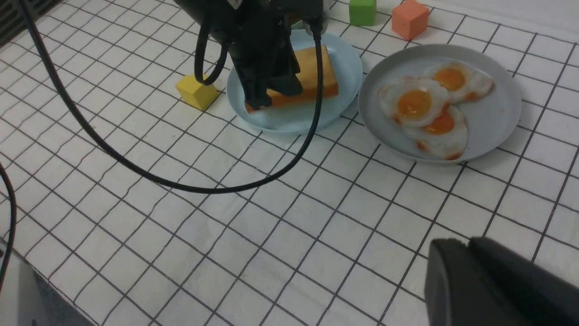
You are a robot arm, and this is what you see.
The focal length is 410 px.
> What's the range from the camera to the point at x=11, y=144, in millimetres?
601 mm
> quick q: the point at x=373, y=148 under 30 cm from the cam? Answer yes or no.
no
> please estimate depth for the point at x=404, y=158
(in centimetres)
47.9 cm
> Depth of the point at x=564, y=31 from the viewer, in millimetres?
542 mm
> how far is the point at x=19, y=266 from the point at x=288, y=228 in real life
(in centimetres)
32.5 cm
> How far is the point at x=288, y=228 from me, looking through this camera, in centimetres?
45.6 cm
